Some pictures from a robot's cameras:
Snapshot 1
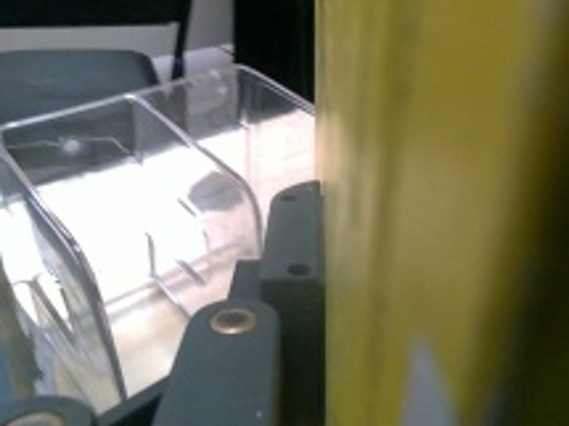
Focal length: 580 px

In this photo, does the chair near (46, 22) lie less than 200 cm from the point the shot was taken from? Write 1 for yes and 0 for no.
1
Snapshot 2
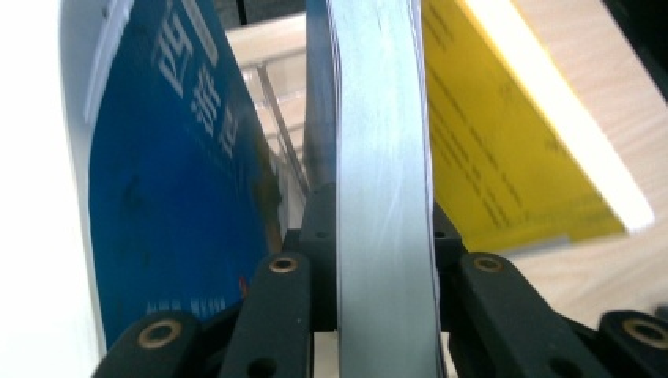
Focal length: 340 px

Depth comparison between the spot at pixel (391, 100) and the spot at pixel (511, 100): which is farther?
the spot at pixel (511, 100)
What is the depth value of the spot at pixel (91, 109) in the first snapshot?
32 cm
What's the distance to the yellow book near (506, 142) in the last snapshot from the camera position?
13 cm
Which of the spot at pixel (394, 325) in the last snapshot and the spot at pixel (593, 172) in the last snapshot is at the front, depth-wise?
the spot at pixel (394, 325) in the last snapshot
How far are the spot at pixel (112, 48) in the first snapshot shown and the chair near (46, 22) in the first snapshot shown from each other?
48 cm
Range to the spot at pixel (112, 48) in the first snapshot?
142 cm
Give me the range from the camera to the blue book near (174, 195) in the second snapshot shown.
12 cm
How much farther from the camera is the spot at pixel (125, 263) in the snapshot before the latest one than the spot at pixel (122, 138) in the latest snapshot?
33 cm
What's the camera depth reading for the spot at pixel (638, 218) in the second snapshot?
11 cm
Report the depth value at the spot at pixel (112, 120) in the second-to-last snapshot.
33 cm
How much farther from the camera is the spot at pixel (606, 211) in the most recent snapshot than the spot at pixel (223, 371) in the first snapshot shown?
4 cm
